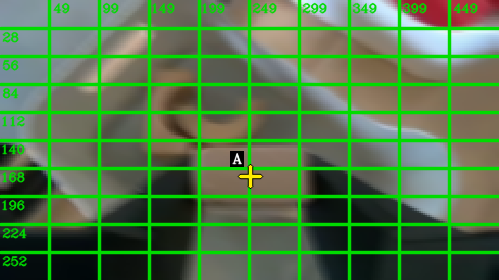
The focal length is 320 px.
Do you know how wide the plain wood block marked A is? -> approximately 1.7 cm
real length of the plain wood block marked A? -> approximately 3.2 cm
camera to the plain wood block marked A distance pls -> approximately 8.7 cm
